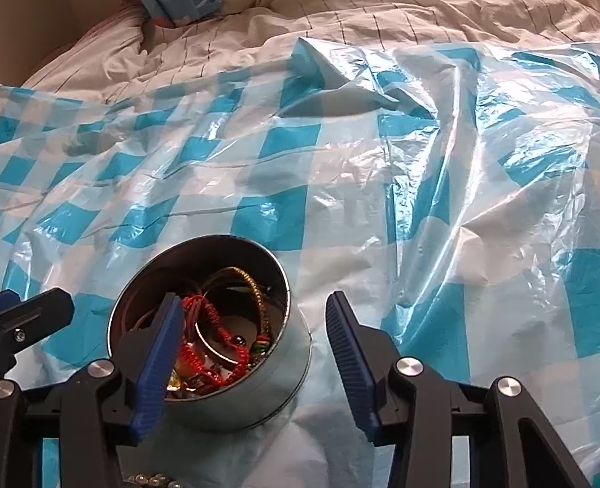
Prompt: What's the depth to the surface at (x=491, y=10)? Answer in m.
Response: 0.426 metres

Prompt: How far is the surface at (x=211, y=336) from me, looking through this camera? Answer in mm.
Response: 174 millimetres

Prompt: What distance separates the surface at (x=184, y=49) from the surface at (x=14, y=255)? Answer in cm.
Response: 58.2 centimetres

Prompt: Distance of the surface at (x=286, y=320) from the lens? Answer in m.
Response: 0.143 metres

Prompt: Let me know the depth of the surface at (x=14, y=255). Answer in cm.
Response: 23.8 centimetres

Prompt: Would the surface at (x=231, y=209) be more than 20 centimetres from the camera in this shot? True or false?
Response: true

